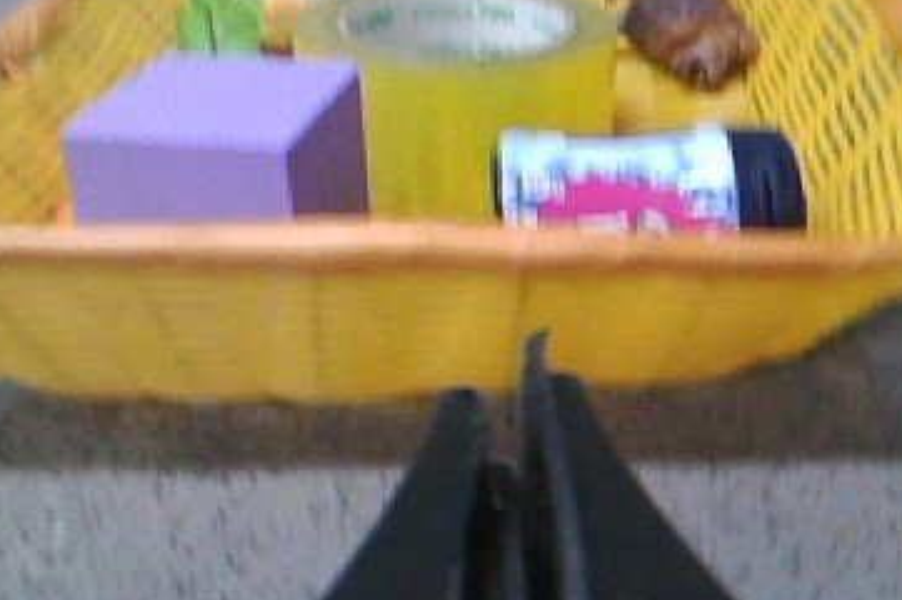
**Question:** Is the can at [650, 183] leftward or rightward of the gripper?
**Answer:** I'd say right.

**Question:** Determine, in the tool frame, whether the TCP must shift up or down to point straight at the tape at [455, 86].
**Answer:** The gripper should go down.

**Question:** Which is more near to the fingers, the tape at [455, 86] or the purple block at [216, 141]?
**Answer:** It's the purple block that's closer.

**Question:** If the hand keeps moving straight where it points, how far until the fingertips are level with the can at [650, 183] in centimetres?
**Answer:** Approximately 19.0 centimetres.

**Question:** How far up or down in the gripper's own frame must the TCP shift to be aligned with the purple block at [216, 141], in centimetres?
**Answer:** Go 3.5 centimetres down.

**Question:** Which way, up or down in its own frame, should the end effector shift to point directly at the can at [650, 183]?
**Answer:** The gripper should go down.

